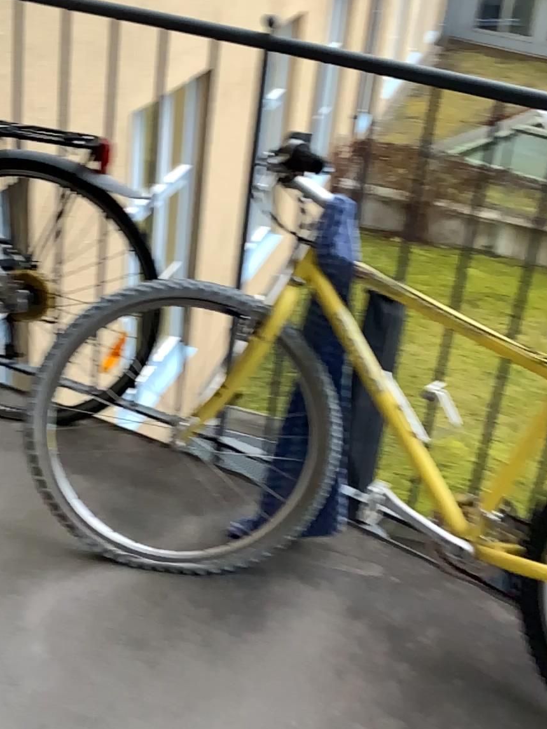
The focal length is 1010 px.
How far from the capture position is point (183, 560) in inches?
82.5

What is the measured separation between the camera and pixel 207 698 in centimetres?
181

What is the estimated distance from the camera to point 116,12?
217cm

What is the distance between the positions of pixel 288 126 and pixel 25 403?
0.79 m

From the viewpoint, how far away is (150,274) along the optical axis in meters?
2.16

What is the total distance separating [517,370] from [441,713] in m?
0.63

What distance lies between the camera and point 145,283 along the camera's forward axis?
203 cm

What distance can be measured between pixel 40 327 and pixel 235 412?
637 millimetres

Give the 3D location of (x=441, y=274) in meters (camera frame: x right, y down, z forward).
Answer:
(0.31, -0.17, 1.88)

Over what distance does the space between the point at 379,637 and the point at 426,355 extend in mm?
565

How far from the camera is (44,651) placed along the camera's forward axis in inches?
73.5

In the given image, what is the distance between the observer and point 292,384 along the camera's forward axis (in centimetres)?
207

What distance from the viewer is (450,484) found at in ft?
6.32

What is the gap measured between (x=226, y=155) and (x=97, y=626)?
103 cm

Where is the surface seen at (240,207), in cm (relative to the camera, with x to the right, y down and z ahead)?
(-7, -34, 220)

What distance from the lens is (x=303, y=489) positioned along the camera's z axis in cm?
216

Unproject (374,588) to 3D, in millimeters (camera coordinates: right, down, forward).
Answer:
(209, 466, 2126)
